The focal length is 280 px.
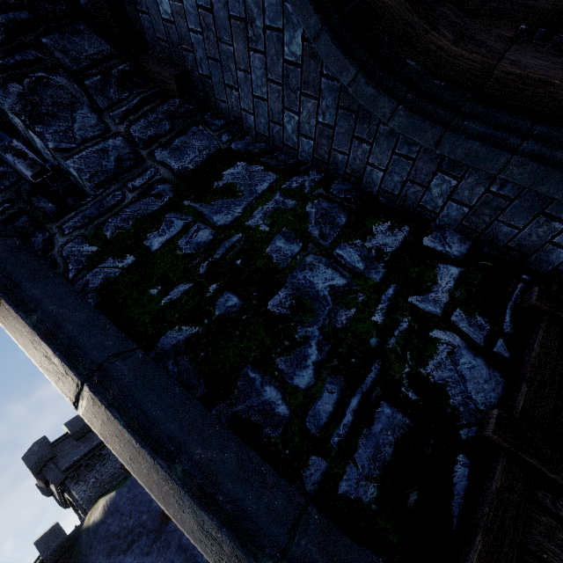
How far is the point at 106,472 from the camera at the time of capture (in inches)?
874

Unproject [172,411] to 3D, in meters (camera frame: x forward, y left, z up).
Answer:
(1.57, 0.60, -0.72)

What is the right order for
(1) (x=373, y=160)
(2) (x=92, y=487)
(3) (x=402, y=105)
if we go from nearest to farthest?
(3) (x=402, y=105), (1) (x=373, y=160), (2) (x=92, y=487)

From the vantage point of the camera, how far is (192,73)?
3012mm

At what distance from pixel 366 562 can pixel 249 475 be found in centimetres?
66

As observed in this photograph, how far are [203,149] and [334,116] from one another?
1404 mm

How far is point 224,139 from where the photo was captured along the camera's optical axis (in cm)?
306

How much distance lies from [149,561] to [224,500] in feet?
71.7

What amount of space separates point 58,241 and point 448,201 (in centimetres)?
323

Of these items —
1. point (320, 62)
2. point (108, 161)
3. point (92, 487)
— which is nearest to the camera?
point (320, 62)

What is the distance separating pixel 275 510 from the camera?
1345 millimetres

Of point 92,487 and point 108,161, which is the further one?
point 92,487

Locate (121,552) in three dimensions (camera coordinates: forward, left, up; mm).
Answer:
(16438, 9323, -15847)

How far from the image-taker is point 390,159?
2.34m

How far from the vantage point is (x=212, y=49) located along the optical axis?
264 centimetres

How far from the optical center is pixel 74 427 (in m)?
23.1

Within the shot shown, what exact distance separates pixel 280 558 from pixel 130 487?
2427cm

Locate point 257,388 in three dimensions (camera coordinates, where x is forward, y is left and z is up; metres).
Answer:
(1.80, 0.15, -0.68)

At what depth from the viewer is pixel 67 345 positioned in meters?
1.72

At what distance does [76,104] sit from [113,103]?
0.32m

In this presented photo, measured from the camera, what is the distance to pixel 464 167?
203 cm

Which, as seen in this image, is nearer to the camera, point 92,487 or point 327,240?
point 327,240

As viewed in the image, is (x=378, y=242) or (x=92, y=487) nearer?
(x=378, y=242)
